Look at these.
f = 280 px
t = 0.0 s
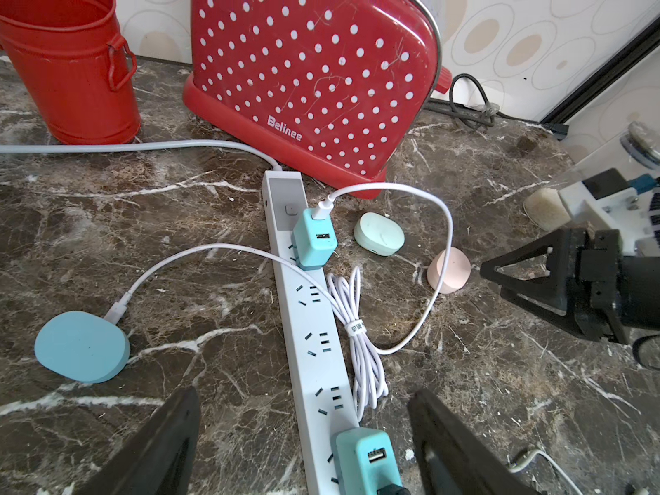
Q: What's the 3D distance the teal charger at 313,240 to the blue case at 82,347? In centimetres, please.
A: 18.7 cm.
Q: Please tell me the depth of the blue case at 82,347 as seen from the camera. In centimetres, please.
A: 18.2 cm.
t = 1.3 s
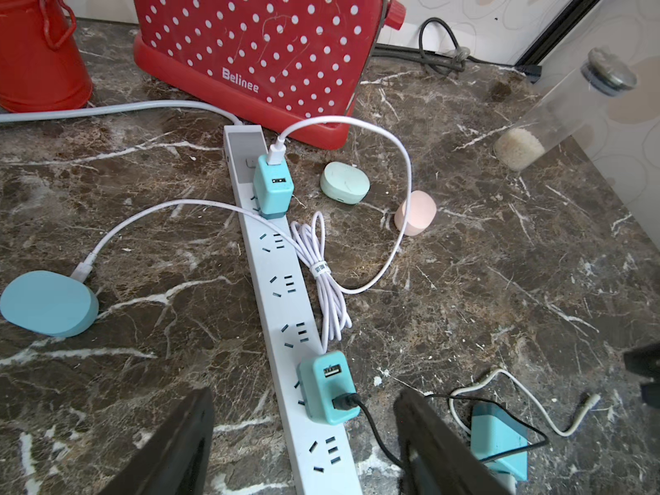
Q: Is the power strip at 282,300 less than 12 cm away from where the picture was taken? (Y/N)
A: N.
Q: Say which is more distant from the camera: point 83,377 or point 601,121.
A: Point 601,121.
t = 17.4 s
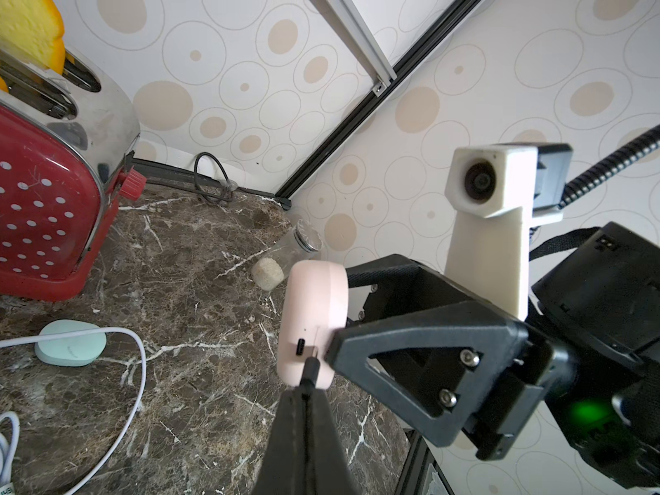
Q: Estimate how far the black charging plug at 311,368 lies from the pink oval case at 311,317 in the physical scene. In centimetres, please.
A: 1.9 cm.
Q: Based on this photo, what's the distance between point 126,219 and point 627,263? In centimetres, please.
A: 55.4 cm.
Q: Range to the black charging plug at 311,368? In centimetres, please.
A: 10.6 cm.
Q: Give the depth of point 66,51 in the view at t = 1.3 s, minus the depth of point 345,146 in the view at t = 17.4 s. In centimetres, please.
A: -57.6 cm.
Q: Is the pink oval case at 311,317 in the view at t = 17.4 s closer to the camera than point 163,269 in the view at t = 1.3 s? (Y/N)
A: Y.
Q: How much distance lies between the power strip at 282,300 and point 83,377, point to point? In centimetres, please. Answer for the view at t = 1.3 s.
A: 16.4 cm.
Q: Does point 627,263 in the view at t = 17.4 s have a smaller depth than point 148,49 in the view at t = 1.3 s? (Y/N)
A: Y.
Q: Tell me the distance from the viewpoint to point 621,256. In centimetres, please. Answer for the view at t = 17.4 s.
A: 17.4 cm.
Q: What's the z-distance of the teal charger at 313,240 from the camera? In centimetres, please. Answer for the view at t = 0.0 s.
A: 23.5 cm.
